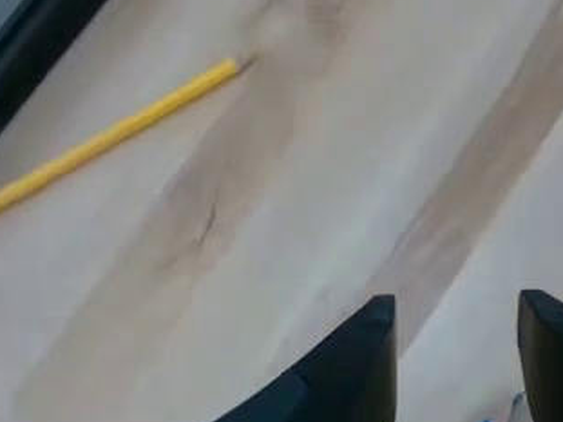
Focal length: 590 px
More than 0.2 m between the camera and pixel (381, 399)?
No
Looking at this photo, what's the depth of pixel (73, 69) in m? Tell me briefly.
Estimated at 0.314 m.
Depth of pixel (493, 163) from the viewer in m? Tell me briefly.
Its depth is about 0.230 m.
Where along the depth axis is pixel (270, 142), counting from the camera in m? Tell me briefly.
It's 0.267 m away.
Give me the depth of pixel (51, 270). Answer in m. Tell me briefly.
I'd estimate 0.284 m.
